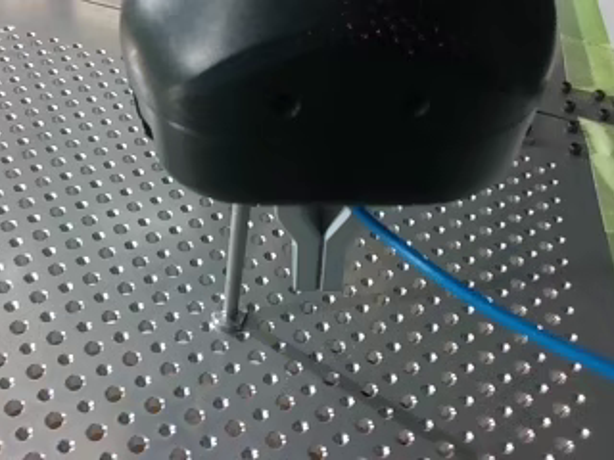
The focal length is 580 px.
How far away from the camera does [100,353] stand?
0.287 m

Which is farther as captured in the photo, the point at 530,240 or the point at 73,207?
the point at 530,240

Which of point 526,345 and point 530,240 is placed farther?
point 530,240

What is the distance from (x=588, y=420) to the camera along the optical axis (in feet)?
1.007

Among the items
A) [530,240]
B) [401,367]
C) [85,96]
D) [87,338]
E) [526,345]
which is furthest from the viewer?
[85,96]

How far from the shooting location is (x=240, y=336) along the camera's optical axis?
310mm

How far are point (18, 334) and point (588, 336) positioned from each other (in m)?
0.313

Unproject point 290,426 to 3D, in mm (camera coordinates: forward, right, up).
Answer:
(278, -8, -95)

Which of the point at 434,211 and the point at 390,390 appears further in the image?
the point at 434,211

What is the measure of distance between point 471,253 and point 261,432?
181 mm

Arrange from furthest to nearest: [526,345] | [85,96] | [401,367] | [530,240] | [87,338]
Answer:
[85,96] > [530,240] > [526,345] > [401,367] > [87,338]

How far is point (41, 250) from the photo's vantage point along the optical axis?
32.3 cm

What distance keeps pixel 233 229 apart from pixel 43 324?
117 mm

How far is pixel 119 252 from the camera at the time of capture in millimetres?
332

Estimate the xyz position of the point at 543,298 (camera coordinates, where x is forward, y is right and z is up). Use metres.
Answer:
(0.360, 0.143, -0.041)

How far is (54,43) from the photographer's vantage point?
460mm

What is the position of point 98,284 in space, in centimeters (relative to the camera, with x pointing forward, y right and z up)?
(31.5, -11.4, -3.0)

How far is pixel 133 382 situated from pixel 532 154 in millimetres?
339

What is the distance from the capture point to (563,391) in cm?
31.7

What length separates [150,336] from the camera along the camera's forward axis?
11.73 inches

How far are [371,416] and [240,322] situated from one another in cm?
8.3

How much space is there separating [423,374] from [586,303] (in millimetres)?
124

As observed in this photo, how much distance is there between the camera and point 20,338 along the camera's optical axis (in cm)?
28.5
